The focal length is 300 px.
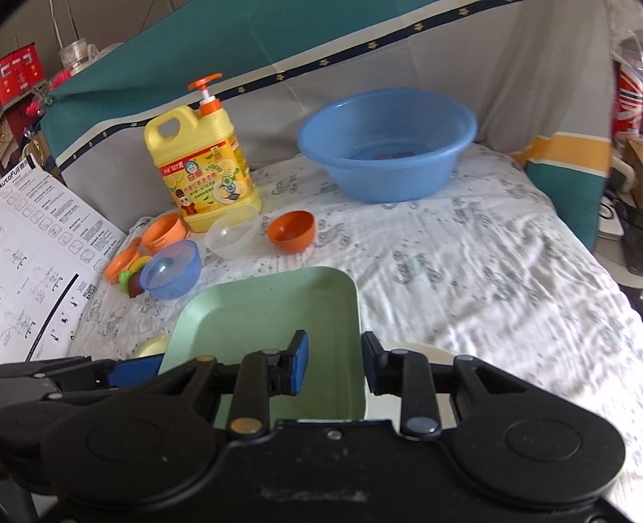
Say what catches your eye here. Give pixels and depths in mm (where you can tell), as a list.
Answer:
- green plate (261, 314): 190 mm
- printed sheet (36, 258)
- whitish dish (438, 356)

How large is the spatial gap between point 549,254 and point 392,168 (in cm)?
21.7

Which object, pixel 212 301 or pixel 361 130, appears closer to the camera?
pixel 212 301

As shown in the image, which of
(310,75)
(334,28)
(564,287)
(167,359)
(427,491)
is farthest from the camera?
(310,75)

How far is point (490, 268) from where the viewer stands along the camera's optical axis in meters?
0.301

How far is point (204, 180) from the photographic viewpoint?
17.35 inches

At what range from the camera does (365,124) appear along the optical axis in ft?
1.698

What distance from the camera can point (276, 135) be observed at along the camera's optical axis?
0.552m

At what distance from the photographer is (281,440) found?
5.2 centimetres

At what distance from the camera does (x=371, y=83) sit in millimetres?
483

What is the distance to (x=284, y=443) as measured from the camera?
52mm

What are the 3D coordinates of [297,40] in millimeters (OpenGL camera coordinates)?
(-61, 393, -410)

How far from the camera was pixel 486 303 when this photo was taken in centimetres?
27.0

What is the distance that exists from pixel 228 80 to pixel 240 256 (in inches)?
14.61

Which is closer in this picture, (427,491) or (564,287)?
(427,491)

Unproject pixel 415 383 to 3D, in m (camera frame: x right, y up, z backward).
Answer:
(0.023, -0.031, -0.075)

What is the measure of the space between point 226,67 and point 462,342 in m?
0.595

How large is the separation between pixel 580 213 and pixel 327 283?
0.425 metres
